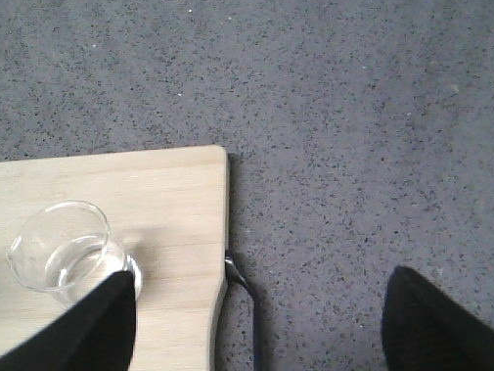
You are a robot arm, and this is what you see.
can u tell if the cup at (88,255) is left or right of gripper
left
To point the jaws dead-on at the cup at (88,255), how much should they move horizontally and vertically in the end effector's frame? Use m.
left by 0.098, down by 0.068
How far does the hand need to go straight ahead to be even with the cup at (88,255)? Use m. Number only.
0.139
